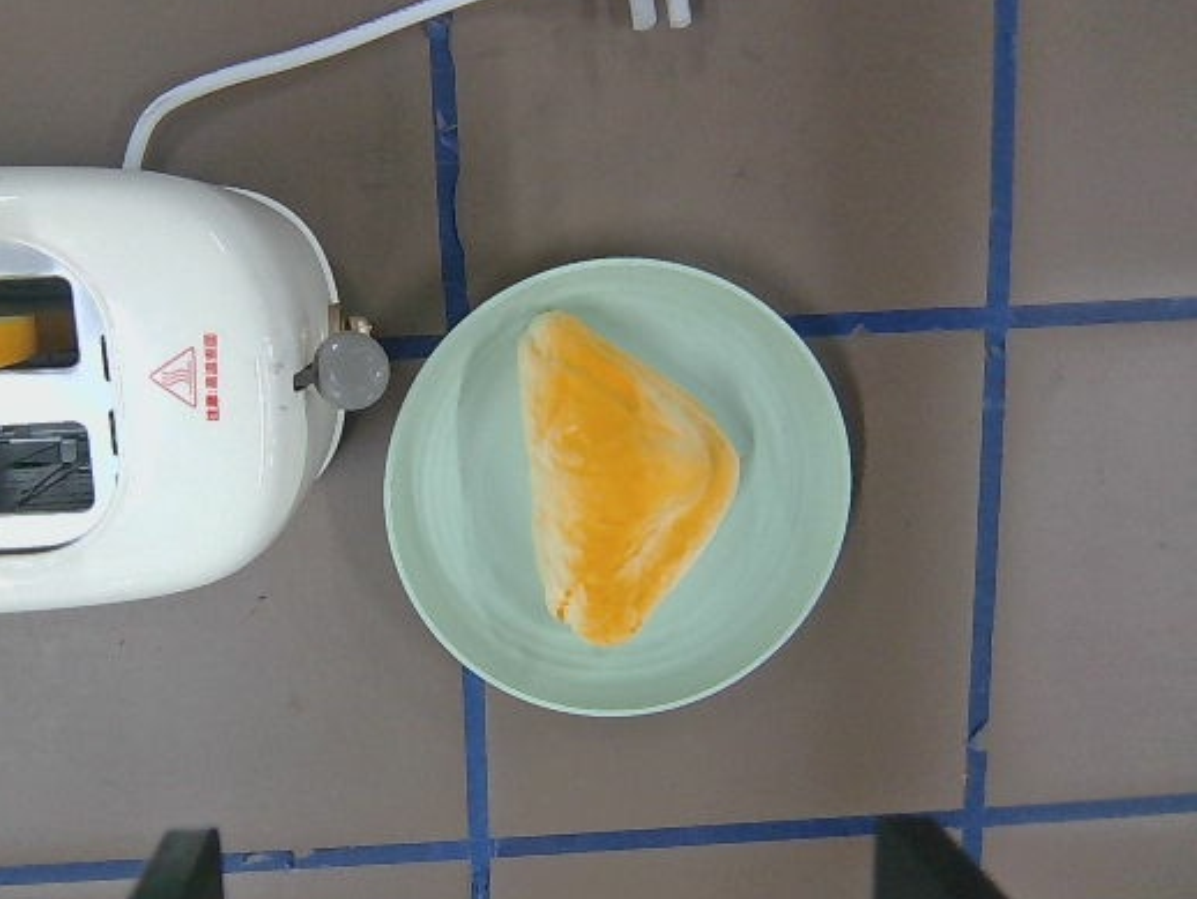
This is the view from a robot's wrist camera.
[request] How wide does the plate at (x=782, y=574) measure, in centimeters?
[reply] 20.1 cm
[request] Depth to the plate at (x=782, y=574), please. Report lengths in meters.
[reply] 0.477 m
